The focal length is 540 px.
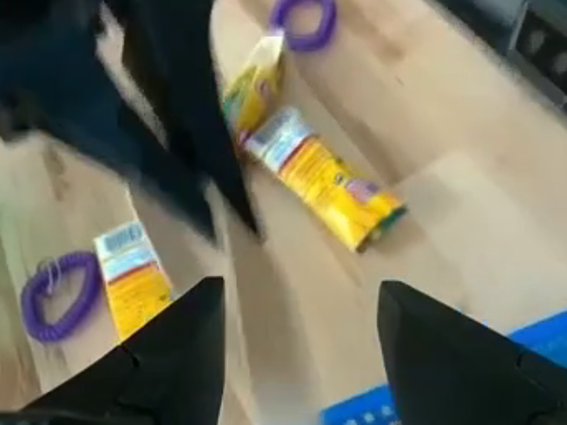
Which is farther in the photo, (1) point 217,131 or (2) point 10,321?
(2) point 10,321

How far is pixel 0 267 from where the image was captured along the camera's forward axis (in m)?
0.329

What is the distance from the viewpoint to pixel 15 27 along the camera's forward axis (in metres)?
0.113

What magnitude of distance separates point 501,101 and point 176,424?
28.2 centimetres

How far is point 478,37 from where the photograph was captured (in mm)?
321

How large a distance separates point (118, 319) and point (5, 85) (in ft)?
0.613

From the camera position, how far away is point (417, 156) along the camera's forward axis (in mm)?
295

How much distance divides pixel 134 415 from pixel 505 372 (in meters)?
0.046

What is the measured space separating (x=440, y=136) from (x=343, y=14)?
115 mm

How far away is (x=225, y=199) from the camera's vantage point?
145 millimetres

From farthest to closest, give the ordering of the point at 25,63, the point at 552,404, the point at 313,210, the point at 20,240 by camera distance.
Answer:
the point at 20,240 → the point at 313,210 → the point at 25,63 → the point at 552,404

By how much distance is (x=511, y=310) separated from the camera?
249 mm

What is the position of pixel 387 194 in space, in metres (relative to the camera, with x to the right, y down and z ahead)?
(0.050, -0.009, 0.265)

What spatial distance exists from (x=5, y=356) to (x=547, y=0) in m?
0.340

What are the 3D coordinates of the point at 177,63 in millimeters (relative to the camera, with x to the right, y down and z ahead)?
(-27, -38, 135)

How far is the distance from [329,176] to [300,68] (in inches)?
3.96

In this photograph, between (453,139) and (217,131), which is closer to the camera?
(217,131)

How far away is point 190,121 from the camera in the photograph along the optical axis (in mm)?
138

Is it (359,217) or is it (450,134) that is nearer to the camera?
(359,217)

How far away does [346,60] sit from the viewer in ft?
1.105

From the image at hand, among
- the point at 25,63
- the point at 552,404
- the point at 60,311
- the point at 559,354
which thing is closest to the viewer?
the point at 552,404

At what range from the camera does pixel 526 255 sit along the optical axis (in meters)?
0.258

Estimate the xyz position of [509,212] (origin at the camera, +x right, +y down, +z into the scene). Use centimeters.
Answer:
(11.1, 0.0, 26.9)
